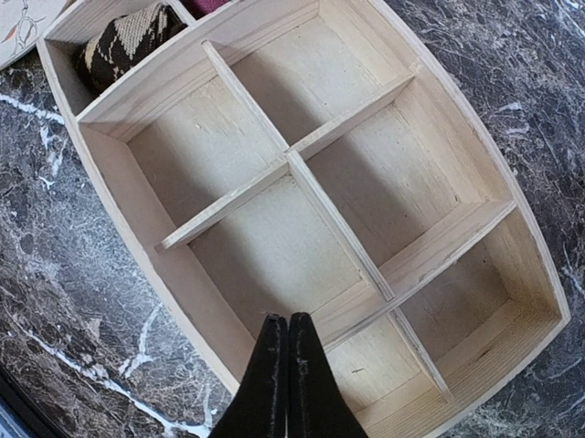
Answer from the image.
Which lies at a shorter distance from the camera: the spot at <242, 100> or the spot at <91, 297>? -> spot at <242, 100>
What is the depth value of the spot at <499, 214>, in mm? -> 116
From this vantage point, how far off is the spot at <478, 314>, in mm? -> 161
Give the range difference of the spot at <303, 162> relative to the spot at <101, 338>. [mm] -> -50
